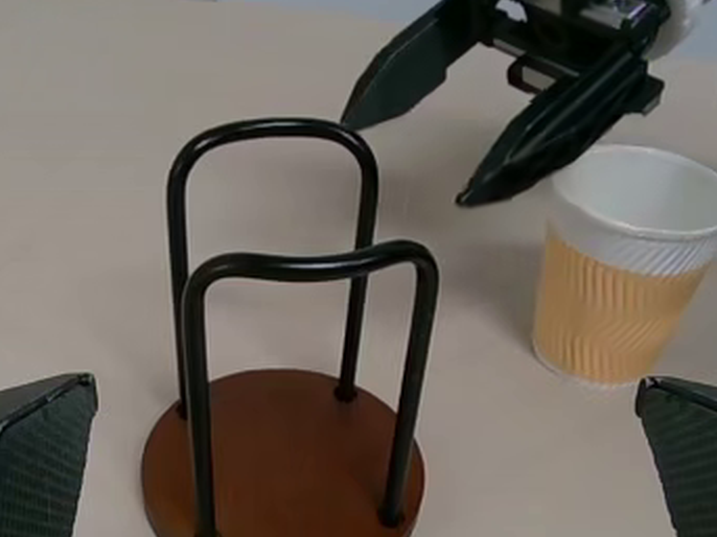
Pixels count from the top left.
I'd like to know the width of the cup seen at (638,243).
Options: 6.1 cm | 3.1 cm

6.1 cm

